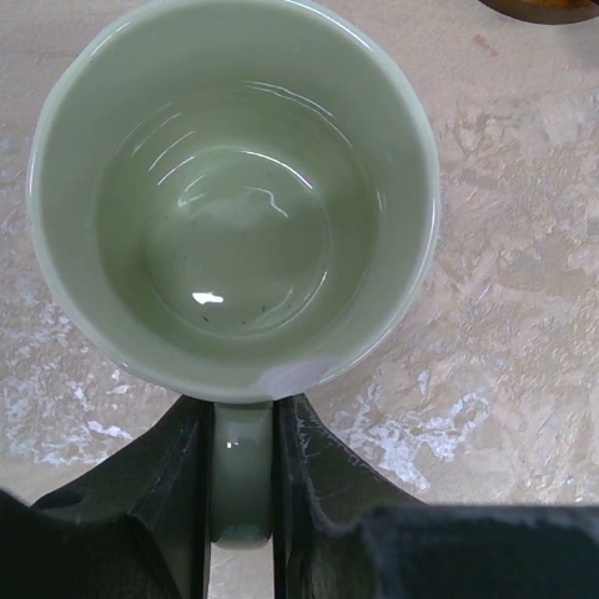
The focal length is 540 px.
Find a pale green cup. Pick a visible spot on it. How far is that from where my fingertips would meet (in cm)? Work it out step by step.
Where the fingertips would meet: at (248, 395), depth ≈ 14.8 cm
Pale green cup: at (233, 162), depth ≈ 14.8 cm
Forward = object depth − fingertip depth = 14.8 − 14.8 = 0.0 cm
Right of the fingertips ≈ -0.4 cm
Down from the fingertips ≈ -6.4 cm
Total distance = √(forward² + right² + down²) = √(0.0² + (-0.4)² + (-6.4)²) = 6.4 cm
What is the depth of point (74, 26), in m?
0.205
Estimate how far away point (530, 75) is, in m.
0.219
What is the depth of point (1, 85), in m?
0.202
